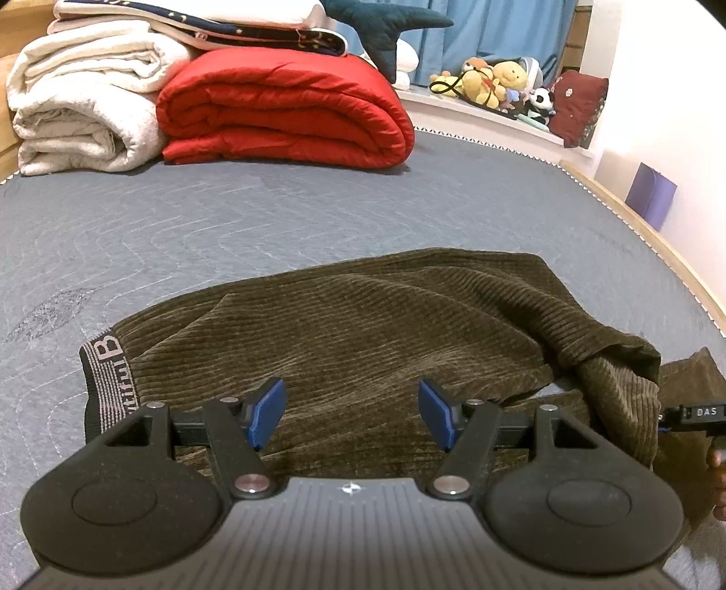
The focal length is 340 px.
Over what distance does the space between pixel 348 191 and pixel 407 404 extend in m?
0.468

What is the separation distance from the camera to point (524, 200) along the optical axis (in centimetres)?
73.7

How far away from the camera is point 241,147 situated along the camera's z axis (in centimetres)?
64.1

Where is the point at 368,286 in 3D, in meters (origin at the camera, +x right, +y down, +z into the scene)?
(0.017, -0.019, 0.369)

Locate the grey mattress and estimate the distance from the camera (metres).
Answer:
(226, 218), 0.481 metres

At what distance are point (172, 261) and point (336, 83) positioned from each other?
0.444 meters

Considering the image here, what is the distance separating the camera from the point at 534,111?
1.181 metres

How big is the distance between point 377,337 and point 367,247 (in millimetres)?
183

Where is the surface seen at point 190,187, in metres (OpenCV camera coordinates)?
(-0.305, -0.218, 0.554)

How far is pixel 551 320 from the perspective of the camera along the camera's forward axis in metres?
0.328

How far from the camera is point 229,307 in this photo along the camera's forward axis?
309 mm

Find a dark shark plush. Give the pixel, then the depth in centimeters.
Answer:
(386,27), 60.3 centimeters

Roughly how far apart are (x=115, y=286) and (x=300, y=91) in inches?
18.84

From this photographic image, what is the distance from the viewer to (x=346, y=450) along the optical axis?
203 millimetres

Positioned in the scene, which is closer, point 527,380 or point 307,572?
point 307,572

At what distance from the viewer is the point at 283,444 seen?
0.204m

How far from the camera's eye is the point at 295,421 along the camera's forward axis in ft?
0.711

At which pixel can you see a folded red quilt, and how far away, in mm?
(285, 108), 583 mm

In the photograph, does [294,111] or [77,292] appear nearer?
[77,292]

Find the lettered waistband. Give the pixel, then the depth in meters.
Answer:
(108, 376), 0.214 meters

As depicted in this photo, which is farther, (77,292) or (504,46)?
(504,46)
